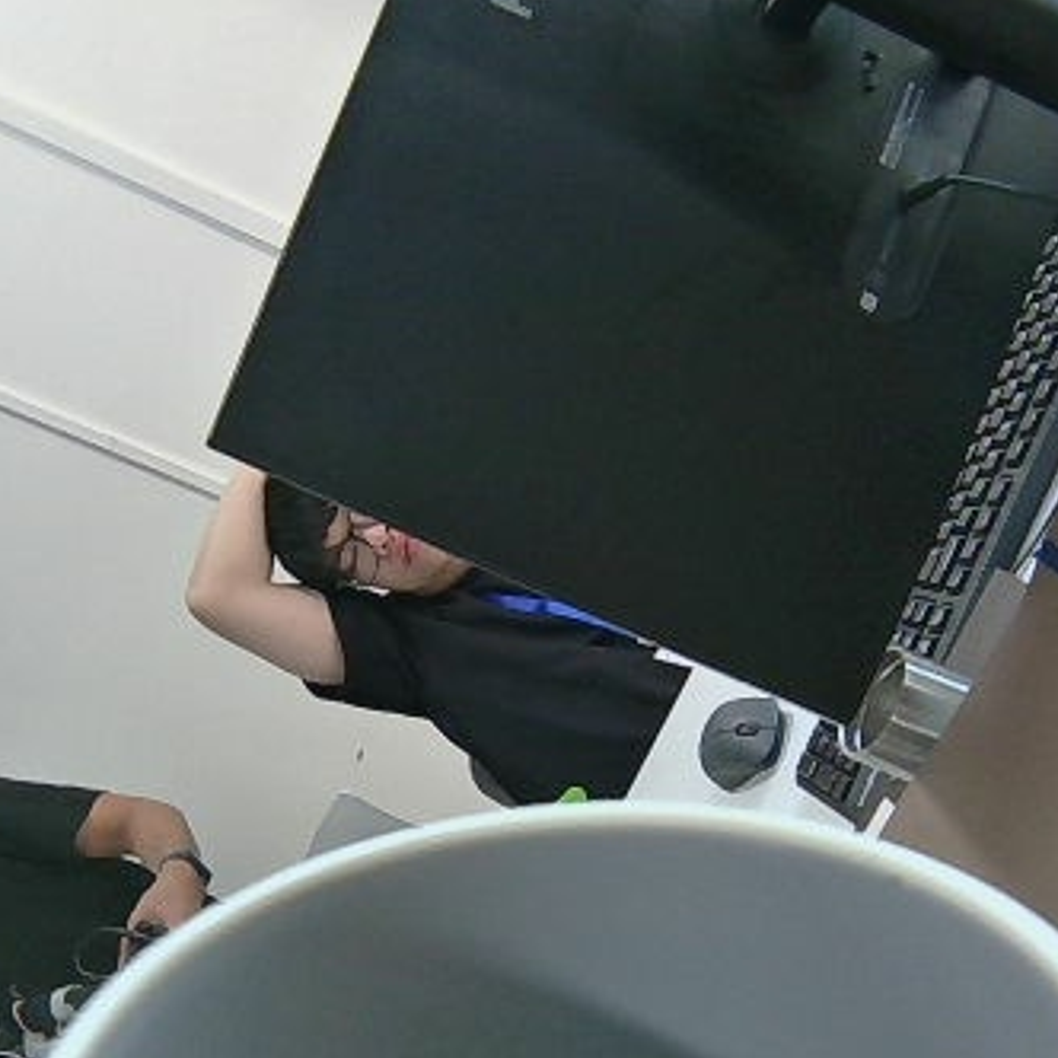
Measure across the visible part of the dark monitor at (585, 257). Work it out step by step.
Actual span ≈ 31.3 cm
Edges: (325, 150), (976, 419)
Span in the image = √((976 - 325)² + (419 - 150)²) = 704 px
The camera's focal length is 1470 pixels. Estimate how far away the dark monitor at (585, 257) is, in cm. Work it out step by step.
Depth = focal length × actual span / span in the image = 1470 × 31.3 / 704 = 65.4 cm
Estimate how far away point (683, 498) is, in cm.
64.9
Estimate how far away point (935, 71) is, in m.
0.663
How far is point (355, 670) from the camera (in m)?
1.740
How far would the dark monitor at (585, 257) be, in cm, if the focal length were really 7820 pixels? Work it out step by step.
Depth = focal length × actual span / span in the image = 7820 × 31.3 / 704 = 347.7 cm
